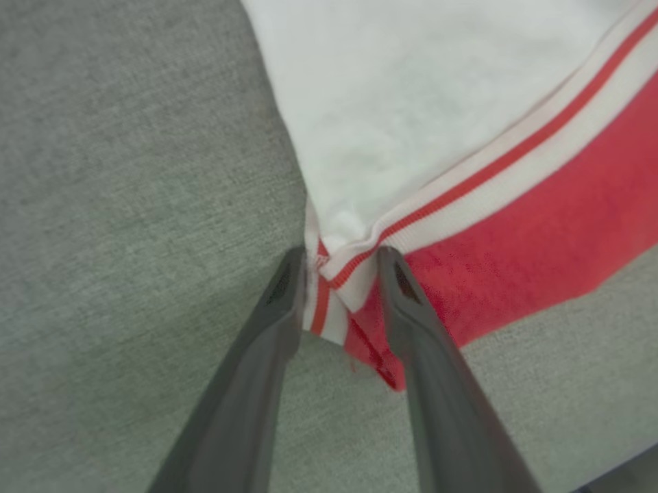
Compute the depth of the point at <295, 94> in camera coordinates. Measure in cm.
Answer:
about 8.3 cm
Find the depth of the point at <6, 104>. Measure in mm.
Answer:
about 75 mm
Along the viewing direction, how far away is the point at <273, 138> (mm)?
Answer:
about 84 mm
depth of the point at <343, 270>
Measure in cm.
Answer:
about 9.9 cm
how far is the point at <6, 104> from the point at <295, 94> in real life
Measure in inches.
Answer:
about 2.7 in
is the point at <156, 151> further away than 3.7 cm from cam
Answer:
yes
